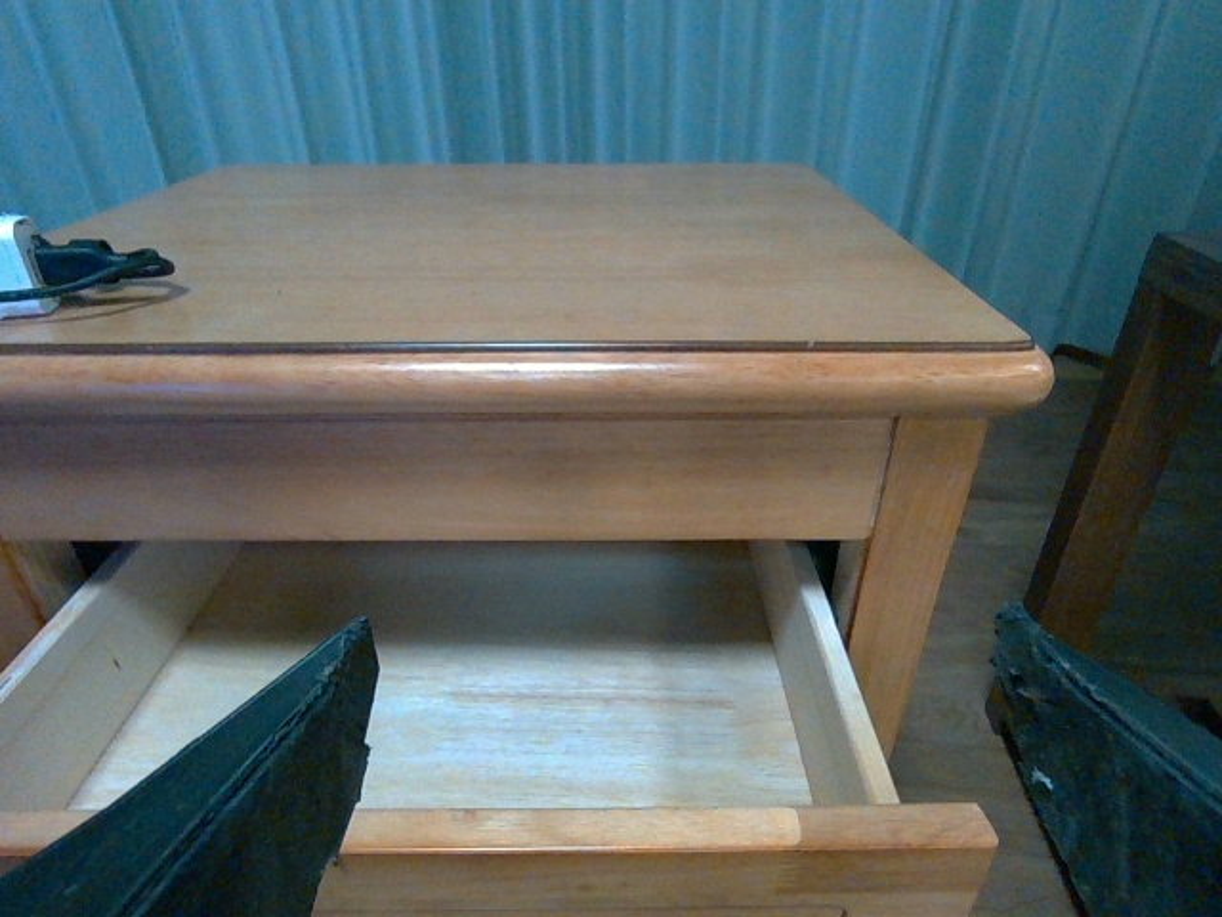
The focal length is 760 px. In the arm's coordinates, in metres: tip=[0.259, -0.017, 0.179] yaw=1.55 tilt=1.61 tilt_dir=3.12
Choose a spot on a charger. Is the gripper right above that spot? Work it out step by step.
Charger: pixel (42, 264)
Spot straight below the gripper: below the image
Error right in the image ≈ -0.234 m
Error up in the image ≈ 0.221 m
Image right, in the arm's axes = (cos(yaw), sin(yaw)) = (cos(1.55), sin(1.55)) = (0.021, 1.000)
Image up, in the arm's axes = (-sin(yaw), cos(yaw)) = (-1.000, 0.021)
Move = error right × image right + error up × image up = -0.234 × (0.021, 1.000) + 0.221 × (-1.000, 0.021) = (-0.226, -0.229) m
Target = tip + move = (0.259, -0.017) + (-0.226, -0.229) = (0.033, -0.246) m
Length of the move = √((-0.226)² + (-0.229)²) = 0.322 m
Lined up (within 0.02 m)? 0.322 ≥ 0.02, so no
